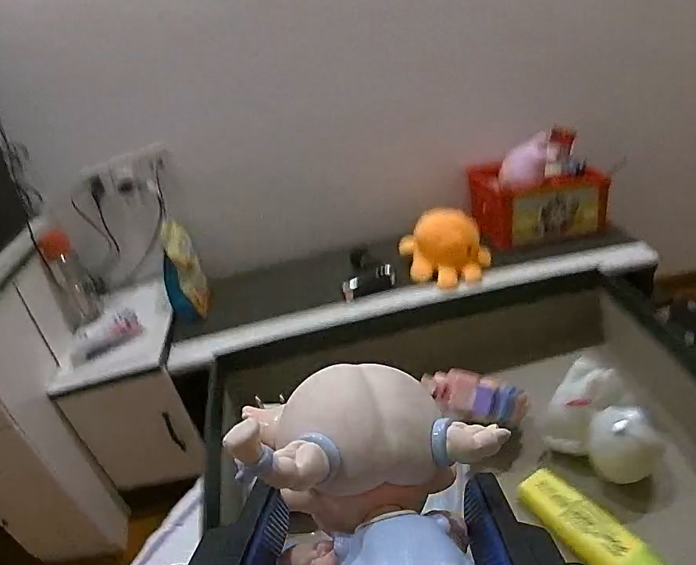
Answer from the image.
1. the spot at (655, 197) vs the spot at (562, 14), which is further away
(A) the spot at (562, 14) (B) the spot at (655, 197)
B
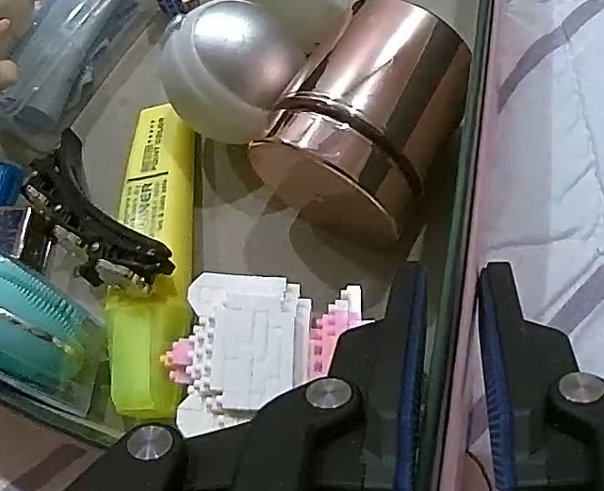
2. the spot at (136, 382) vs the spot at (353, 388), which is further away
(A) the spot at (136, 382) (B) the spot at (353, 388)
A
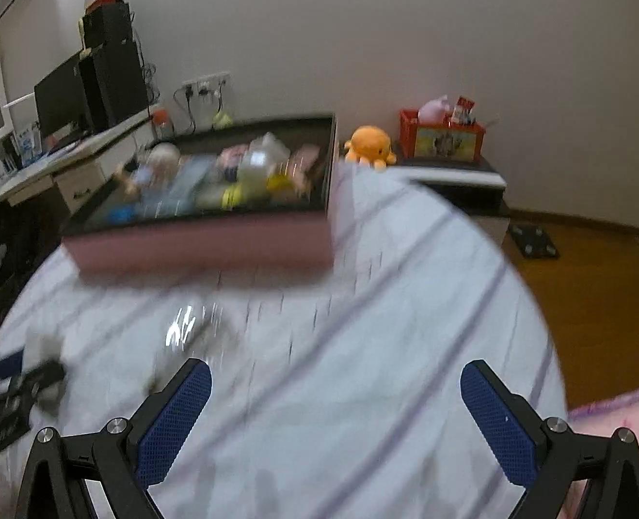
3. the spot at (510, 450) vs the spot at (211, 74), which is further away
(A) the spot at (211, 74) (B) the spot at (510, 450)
A
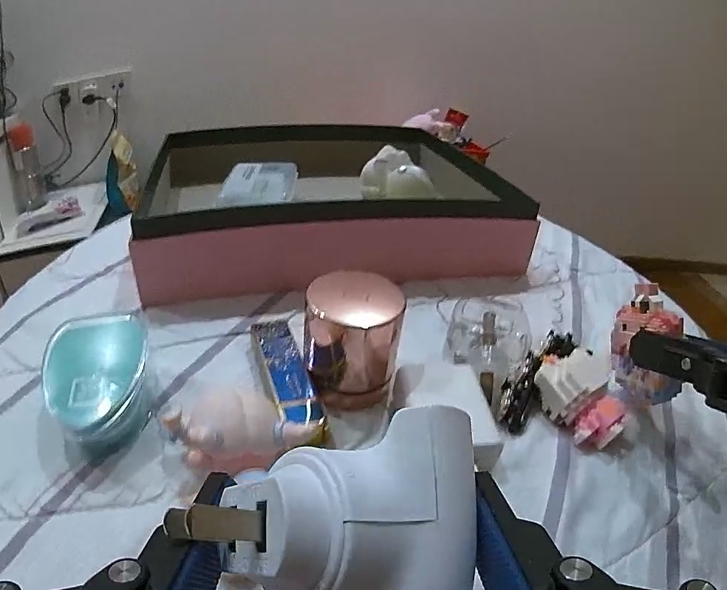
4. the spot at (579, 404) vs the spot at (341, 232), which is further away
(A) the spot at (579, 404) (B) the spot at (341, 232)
B
